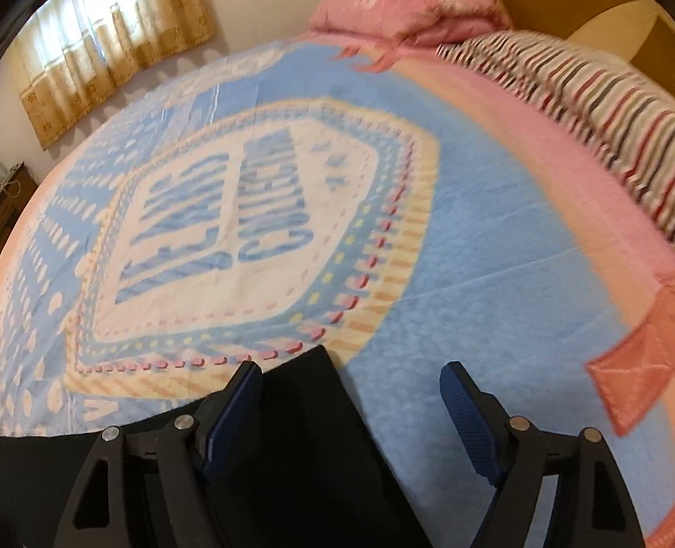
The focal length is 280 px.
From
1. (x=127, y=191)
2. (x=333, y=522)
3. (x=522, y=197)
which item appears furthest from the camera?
(x=127, y=191)

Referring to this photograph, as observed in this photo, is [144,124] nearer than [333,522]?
No

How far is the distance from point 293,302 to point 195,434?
89 mm

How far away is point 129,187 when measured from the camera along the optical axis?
10.39 inches

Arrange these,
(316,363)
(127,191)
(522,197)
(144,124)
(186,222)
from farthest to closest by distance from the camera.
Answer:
(144,124) > (127,191) > (186,222) > (522,197) > (316,363)

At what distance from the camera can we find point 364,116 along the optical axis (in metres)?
0.244

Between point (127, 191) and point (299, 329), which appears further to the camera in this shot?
point (127, 191)

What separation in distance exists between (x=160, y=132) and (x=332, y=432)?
48.8 cm

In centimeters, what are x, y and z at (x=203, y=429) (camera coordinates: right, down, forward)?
(-4.0, 4.6, 6.7)

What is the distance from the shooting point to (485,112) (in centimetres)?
23.0

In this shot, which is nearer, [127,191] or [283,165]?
[283,165]

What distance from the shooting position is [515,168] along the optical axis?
176 millimetres

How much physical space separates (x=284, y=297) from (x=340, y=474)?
0.093 meters

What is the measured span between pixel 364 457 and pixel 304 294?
0.285 feet

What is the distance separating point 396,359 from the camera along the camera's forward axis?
0.395 feet

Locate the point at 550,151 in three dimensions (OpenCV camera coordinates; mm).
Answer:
(199, -120, 190)

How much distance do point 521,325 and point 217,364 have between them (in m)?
0.157

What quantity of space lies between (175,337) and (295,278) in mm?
82

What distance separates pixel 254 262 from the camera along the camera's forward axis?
166 mm

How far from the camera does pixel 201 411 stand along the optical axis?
0.077 meters

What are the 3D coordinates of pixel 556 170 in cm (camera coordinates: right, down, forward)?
(18.6, -9.3, 17.5)

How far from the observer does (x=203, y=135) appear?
0.954ft

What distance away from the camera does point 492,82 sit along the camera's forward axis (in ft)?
0.972
